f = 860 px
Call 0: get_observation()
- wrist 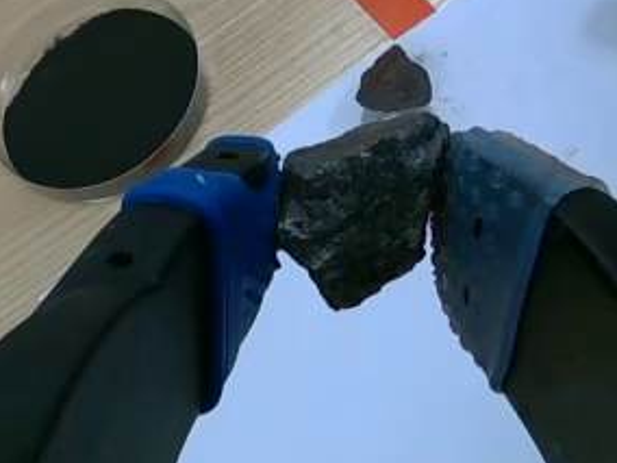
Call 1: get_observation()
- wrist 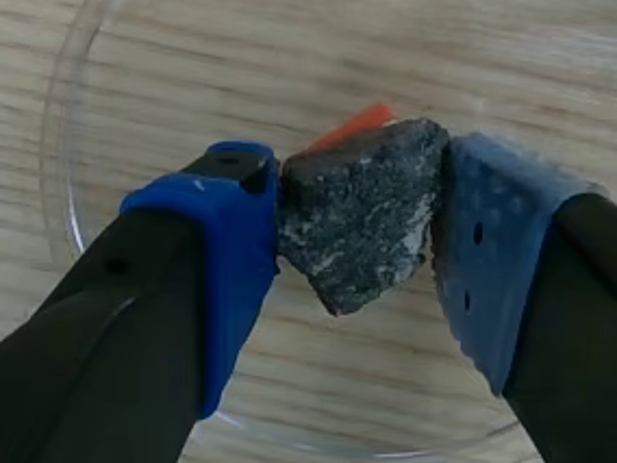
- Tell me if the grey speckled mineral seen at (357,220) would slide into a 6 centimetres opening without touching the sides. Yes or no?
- yes
